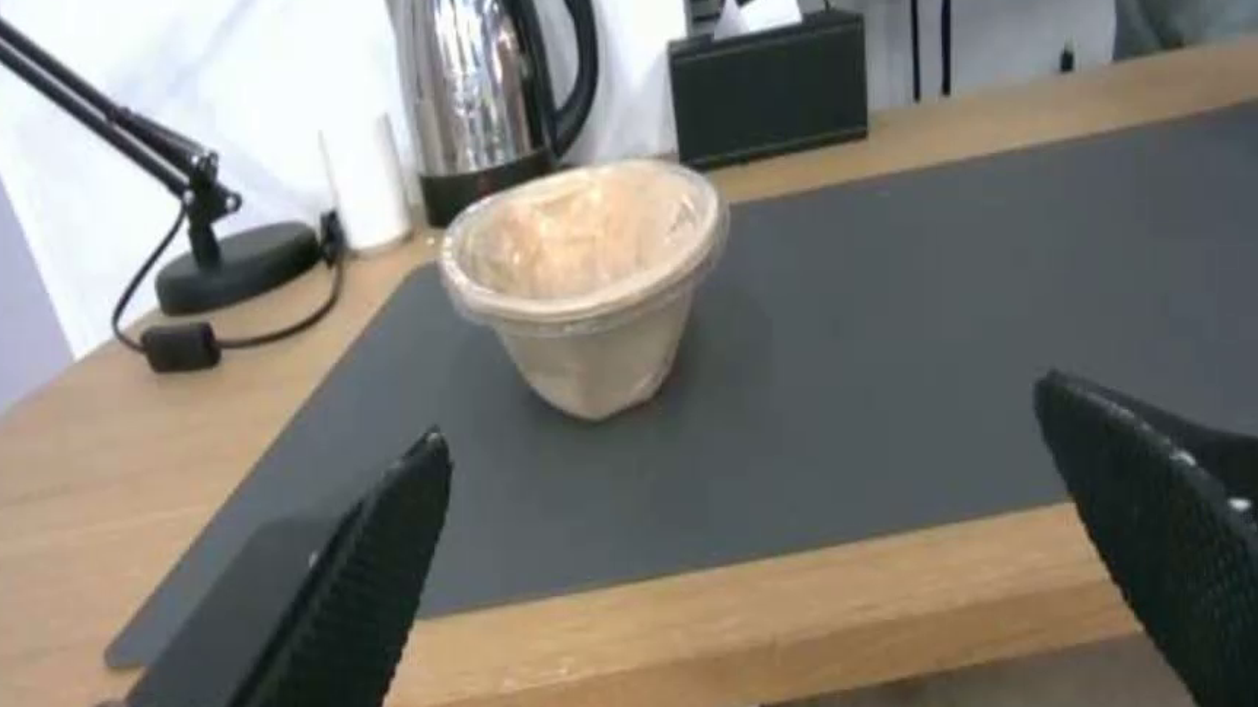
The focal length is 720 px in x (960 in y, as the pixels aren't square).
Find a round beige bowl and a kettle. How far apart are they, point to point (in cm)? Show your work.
Round beige bowl: pixel (579, 261), depth ≈ 45.2 cm
Kettle: pixel (491, 130), depth ≈ 70.1 cm
Difference across the image ≈ 17.2 cm
Depth difference = 70.1 - 45.2 = 24.9 cm
Distance = sqrt(difference across the image^2 + depth difference^2) = sqrt(17.2^2 + 24.9^2) = 30.3 cm
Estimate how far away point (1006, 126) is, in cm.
67.5
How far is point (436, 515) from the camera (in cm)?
11.0
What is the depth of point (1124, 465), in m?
0.100
